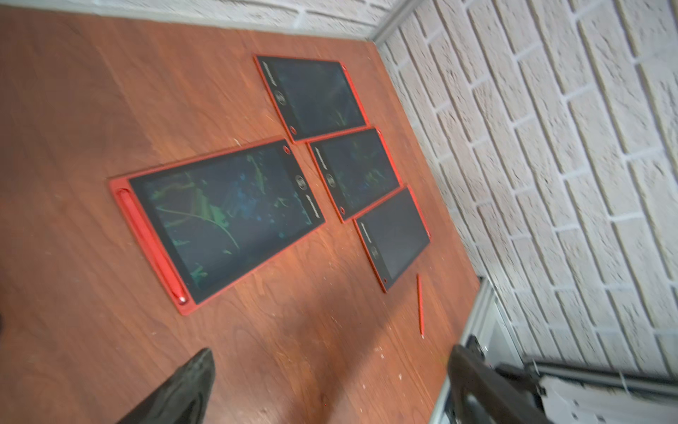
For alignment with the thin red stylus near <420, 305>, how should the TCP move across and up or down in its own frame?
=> right: 17.4 cm and down: 27.7 cm
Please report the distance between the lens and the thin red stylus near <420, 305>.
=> 48.0 cm
